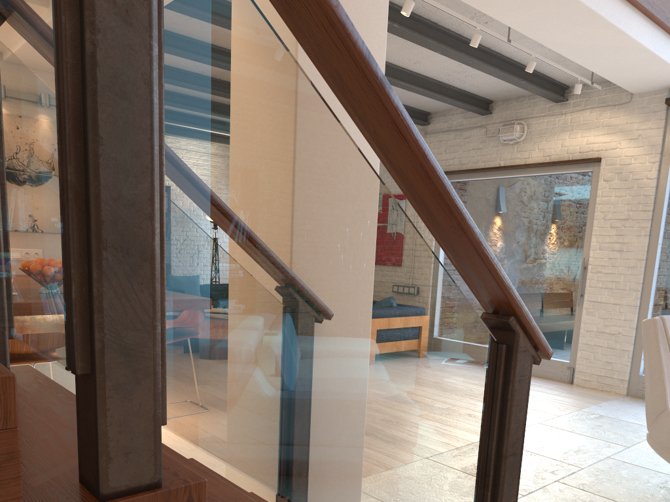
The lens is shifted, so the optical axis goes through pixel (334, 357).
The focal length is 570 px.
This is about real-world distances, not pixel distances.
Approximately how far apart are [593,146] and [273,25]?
4640 millimetres

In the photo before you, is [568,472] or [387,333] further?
[568,472]

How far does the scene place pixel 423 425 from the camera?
127 centimetres

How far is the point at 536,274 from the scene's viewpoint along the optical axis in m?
6.35

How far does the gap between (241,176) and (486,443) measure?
0.94m

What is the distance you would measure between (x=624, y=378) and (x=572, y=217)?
1.75 meters

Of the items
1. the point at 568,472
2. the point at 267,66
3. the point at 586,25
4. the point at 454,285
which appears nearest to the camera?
the point at 267,66

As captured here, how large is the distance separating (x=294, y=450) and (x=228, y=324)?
28 centimetres

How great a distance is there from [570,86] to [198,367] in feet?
20.4

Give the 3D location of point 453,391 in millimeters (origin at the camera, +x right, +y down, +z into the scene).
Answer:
(277, 81, 1331)

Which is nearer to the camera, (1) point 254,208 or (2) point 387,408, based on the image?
(1) point 254,208

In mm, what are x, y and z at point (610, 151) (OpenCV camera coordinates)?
(2684, -2005, 5565)

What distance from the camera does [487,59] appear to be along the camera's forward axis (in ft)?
16.2

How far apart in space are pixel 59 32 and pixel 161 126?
0.49ft

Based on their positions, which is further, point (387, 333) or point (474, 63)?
point (474, 63)

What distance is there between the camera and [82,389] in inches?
30.9

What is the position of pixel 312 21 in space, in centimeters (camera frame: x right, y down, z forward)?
(-4, -53, 91)

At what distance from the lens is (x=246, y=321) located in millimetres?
920

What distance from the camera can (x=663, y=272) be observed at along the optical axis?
5393 mm

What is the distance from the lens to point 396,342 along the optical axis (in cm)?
117

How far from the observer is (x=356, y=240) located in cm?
105

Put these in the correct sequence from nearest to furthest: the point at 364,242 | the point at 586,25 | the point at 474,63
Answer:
the point at 364,242, the point at 586,25, the point at 474,63

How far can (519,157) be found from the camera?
6277mm
